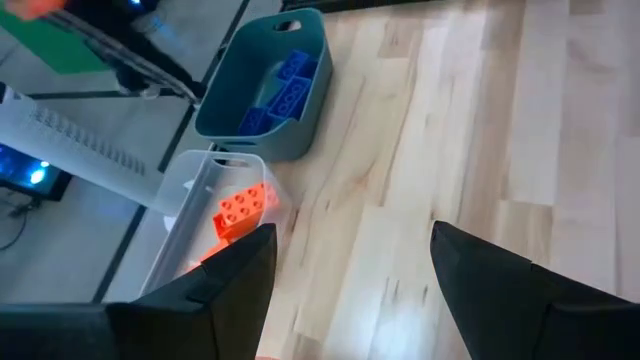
[request] what sideways move puts the gripper in line with the teal bin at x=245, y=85?
[reply] 13.0 cm left
[request] To center the blue block at x=296, y=60 on the gripper's axis, what sideways and vertical motion is required?
[reply] 4.9 cm left / 6.3 cm up
[request] How much distance separates the camera from the teal bin?
[reply] Approximately 49.4 cm
[request] From this vantage point, how far off is the blue block at x=296, y=60?
[reply] Approximately 45.9 cm
